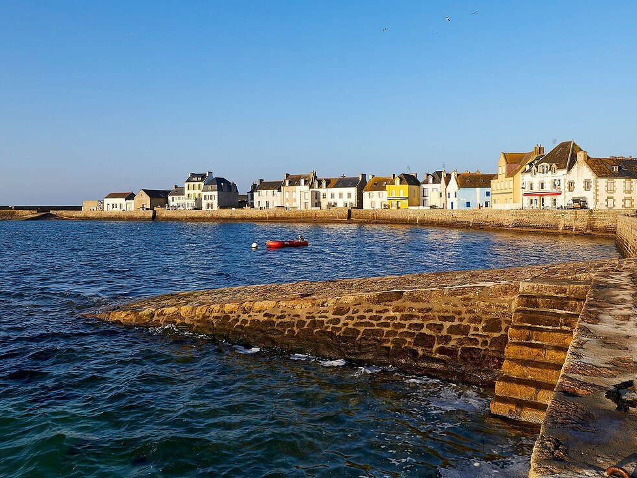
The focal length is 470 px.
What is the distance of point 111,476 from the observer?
6916 millimetres

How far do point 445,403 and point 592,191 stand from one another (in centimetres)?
7049

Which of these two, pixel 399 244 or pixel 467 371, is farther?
pixel 399 244

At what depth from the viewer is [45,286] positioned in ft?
80.4

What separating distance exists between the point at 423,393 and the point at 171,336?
318 inches

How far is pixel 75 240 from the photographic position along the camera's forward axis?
62962 millimetres

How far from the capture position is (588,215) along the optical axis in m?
58.0

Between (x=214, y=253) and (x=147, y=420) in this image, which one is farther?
(x=214, y=253)

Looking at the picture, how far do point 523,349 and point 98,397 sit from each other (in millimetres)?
8441

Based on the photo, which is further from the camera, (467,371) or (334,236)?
(334,236)

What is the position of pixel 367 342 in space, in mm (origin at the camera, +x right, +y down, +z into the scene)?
(1175, 2488, 11326)

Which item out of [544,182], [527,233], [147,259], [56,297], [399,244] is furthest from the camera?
[544,182]

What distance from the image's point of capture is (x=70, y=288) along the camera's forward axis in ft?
77.6

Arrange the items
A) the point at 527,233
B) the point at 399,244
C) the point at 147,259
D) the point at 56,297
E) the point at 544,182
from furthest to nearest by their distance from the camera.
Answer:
the point at 544,182, the point at 527,233, the point at 399,244, the point at 147,259, the point at 56,297

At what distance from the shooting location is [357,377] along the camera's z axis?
1036cm

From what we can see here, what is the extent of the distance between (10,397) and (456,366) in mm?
9414

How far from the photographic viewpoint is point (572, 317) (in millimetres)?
8218

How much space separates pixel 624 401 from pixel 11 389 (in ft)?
37.6

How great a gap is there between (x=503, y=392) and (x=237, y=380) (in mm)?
5576

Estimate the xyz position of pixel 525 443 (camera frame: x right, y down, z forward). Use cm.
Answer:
(313, 310, 711)

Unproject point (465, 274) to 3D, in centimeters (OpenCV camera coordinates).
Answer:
(457, 111, 1458)

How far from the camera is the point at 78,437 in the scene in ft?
26.6

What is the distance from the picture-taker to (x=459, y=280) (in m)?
13.2
